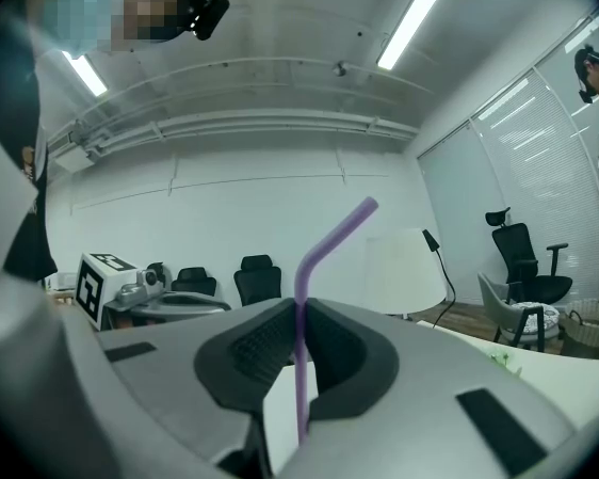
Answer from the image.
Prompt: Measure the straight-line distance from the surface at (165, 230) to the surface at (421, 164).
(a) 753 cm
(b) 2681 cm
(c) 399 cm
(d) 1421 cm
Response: (c) 399 cm

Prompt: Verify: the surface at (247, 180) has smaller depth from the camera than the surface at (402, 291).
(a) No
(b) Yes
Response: (a) No

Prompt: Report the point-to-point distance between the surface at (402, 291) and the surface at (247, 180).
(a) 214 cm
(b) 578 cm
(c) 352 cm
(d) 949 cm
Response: (a) 214 cm

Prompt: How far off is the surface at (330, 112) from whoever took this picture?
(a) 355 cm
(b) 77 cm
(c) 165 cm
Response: (c) 165 cm

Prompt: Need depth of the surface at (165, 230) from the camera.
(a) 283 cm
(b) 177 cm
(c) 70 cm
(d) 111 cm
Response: (b) 177 cm

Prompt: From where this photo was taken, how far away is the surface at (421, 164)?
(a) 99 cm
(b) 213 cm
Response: (b) 213 cm

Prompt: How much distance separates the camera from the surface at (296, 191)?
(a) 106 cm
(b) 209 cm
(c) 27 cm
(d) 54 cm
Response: (b) 209 cm

